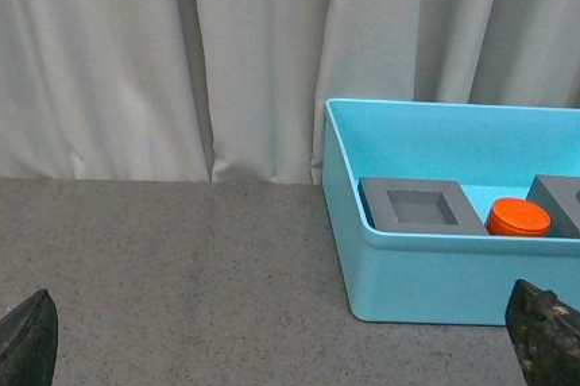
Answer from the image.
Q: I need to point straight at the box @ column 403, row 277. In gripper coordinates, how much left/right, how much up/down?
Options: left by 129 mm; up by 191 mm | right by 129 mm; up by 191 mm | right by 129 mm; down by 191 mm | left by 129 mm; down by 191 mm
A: right by 129 mm; down by 191 mm
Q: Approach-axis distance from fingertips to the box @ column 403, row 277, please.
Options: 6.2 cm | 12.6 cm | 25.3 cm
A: 25.3 cm
